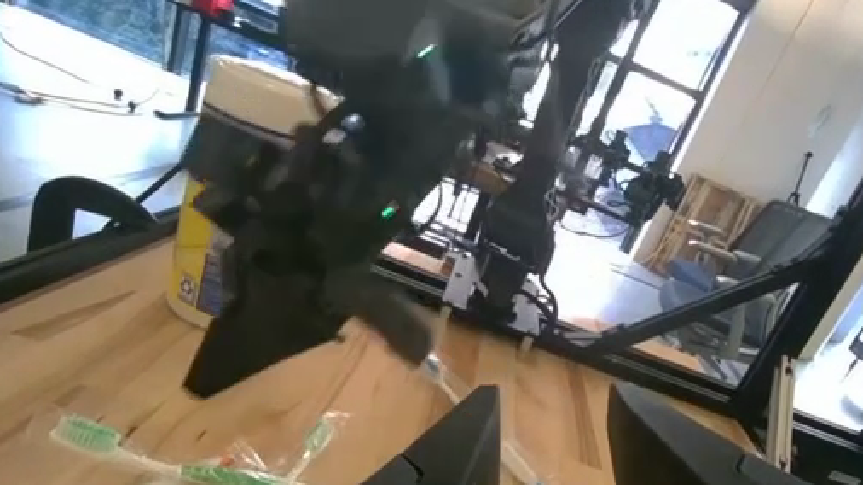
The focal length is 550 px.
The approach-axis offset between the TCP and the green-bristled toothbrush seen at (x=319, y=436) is 24.5 cm.
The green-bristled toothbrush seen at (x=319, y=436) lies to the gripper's left.
